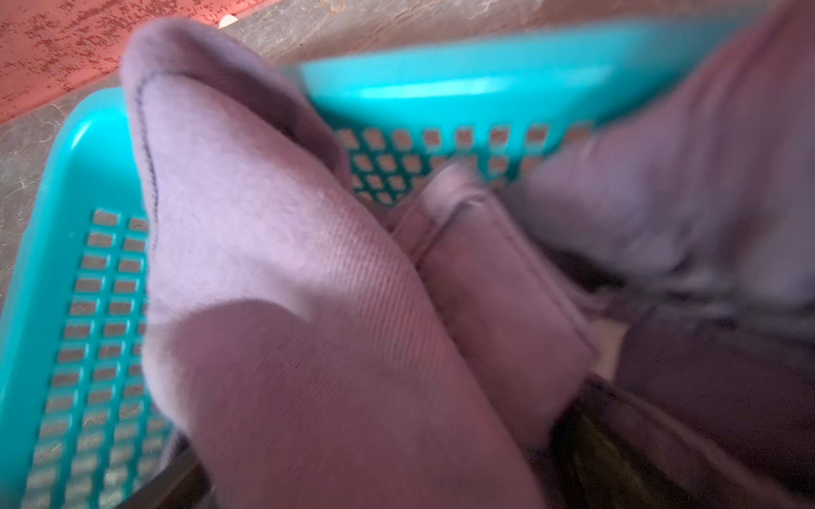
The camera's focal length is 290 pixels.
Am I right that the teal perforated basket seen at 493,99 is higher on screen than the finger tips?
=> yes
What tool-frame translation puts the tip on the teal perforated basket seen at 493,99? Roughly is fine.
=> 3 cm right, 9 cm up, 4 cm forward
